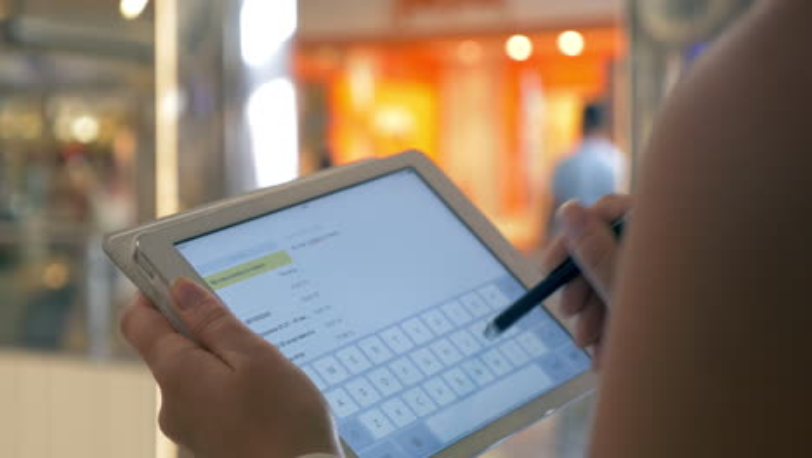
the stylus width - 0.008 m
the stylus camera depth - 0.876 m
